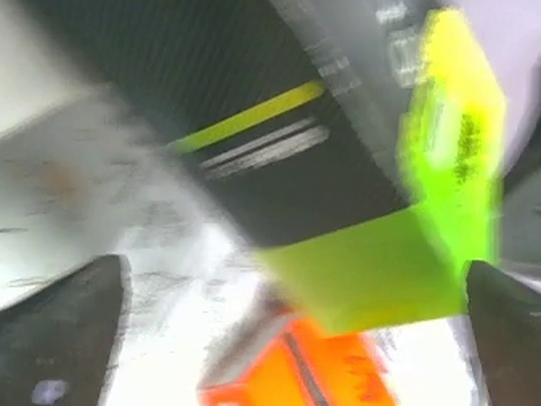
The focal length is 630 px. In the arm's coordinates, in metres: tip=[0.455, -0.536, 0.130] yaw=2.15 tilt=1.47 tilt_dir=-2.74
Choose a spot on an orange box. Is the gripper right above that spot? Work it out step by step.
Orange box: at (299, 403)
Spot straight below the gripper: (19, 331)
Offset right in the picture ≈ 0.125 m
Offset up in the picture ≈ -0.005 m
Picture right, in the arm's axes = (cos(yaw), sin(yaw)) = (cos(2.15), sin(2.15)) = (-0.547, 0.837)
Picture up, in the arm's axes = (-sin(yaw), cos(yaw)) = (-0.837, -0.547)
Move = offset right · picture right + offset up · picture up = 0.125 · (-0.547, 0.837) + (-0.005) · (-0.837, -0.547) = (-0.064, 0.107) m
Target = tip + move = (0.455, -0.536) + (-0.064, 0.107) = (0.391, -0.429) m
Distance to move = √((-0.064)² + 0.107²) = 0.125 m
Lined up (within 0.02 m)? 0.125 ≥ 0.02, so no
